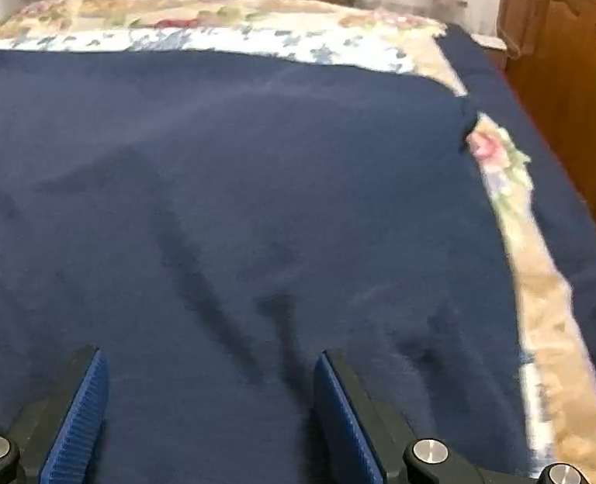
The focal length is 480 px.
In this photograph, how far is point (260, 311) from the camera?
0.158 meters

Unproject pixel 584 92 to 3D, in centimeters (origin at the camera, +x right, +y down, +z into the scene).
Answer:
(97.7, -47.5, 133.2)

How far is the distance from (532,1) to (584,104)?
600 millimetres

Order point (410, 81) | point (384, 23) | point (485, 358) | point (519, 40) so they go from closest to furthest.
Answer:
point (485, 358)
point (410, 81)
point (384, 23)
point (519, 40)

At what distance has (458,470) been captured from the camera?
0.076m

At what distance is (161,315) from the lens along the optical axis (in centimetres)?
15.8

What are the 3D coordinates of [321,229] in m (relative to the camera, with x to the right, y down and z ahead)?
(0.009, -0.005, 0.186)

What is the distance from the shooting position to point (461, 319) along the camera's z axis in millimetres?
164

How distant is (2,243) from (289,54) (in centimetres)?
26.6

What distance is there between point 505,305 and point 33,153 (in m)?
0.235

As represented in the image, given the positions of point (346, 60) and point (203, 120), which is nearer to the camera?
point (203, 120)

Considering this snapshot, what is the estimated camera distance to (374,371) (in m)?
0.137

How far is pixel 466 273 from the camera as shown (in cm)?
18.2

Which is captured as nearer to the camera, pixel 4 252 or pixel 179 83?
pixel 4 252

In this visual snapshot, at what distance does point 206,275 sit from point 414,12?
2145 millimetres

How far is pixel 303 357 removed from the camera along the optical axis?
14.3cm

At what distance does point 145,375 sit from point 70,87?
8.75 inches

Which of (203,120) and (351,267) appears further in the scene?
(203,120)

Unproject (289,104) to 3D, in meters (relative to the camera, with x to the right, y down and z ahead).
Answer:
(-0.003, -0.074, 0.251)

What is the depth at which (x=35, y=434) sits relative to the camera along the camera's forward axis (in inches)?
2.96

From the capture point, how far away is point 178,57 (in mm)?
321

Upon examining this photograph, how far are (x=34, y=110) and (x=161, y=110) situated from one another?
8.0 cm

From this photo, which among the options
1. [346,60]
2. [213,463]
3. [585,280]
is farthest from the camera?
[585,280]
